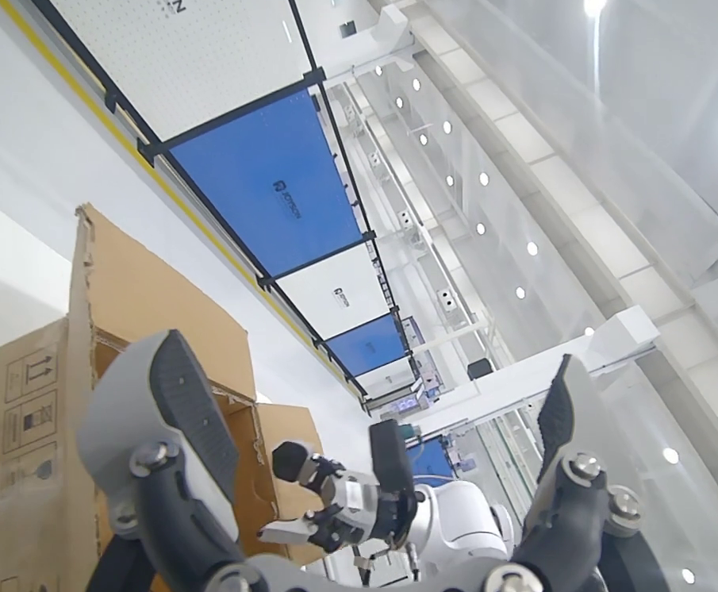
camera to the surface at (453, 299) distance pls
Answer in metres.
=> 7.21 m
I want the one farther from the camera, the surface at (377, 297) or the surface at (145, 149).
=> the surface at (377, 297)
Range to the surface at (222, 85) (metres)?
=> 2.22 m
